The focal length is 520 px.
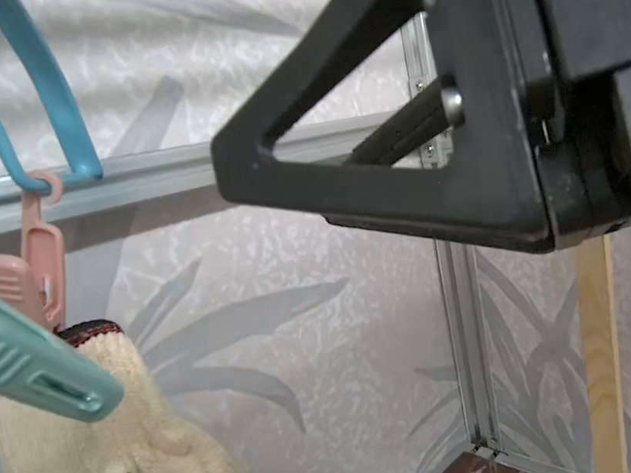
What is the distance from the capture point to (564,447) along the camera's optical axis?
591 millimetres

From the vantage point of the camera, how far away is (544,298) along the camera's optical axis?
0.562m

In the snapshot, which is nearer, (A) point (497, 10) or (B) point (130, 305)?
(A) point (497, 10)

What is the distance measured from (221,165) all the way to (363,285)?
45.0 centimetres

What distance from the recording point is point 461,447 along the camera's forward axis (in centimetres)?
64.6

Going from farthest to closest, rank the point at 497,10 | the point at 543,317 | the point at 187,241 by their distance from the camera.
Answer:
the point at 543,317, the point at 187,241, the point at 497,10

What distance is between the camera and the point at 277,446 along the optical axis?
51.1cm

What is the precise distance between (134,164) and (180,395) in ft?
0.569

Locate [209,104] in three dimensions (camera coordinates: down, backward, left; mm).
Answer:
(-99, -473, 79)

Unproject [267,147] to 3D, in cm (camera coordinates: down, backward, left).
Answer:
(-1.9, -13.1, 1.0)

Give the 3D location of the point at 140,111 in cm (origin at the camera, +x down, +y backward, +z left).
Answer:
(-8.4, -44.3, 12.1)

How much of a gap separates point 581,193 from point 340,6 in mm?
63

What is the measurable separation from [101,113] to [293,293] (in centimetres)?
20.5

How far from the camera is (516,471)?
0.552 metres

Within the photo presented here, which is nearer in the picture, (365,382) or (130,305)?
(130,305)

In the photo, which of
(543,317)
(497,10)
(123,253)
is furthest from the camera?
(543,317)

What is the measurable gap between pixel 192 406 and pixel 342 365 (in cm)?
15.7

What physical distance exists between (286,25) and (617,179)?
45.3cm

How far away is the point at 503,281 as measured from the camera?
0.602m

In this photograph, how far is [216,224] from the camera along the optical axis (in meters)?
0.477

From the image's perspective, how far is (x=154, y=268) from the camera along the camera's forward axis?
0.448 meters

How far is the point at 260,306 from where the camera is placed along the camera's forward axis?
50.2 centimetres
